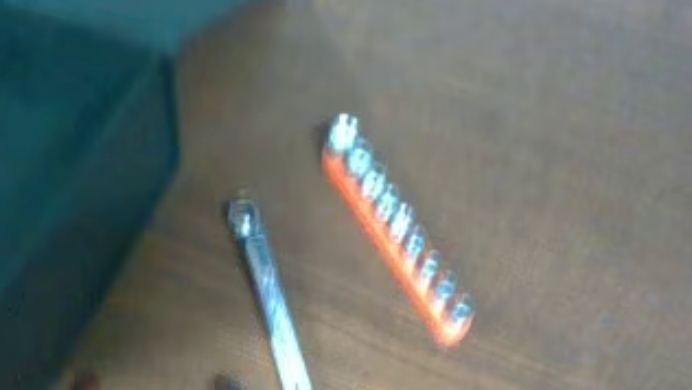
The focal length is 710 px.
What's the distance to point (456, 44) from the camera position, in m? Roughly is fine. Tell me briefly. Roughly 0.44 m from the viewpoint.
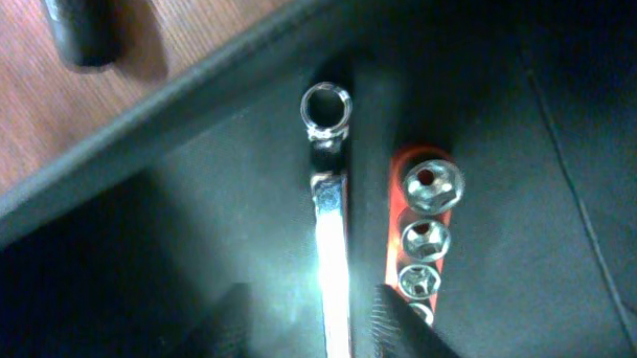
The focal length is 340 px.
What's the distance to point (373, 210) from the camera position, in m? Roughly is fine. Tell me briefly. Roughly 0.12 m from the viewpoint.
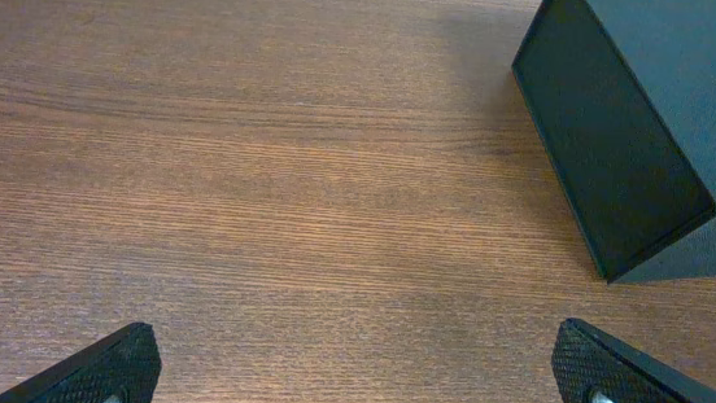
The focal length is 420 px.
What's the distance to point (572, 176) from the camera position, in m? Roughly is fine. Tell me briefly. Roughly 0.26 m from the viewpoint.
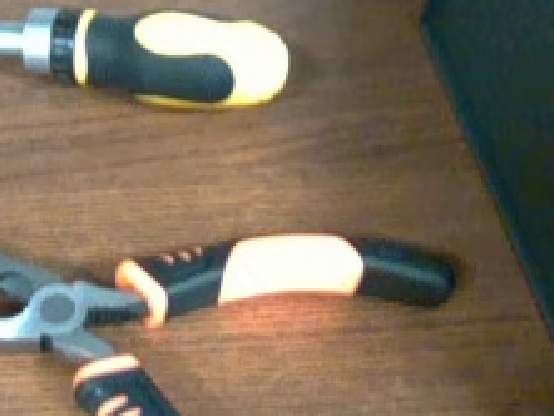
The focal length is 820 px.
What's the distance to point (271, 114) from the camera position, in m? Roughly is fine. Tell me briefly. Roughly 0.28 m from the viewpoint.
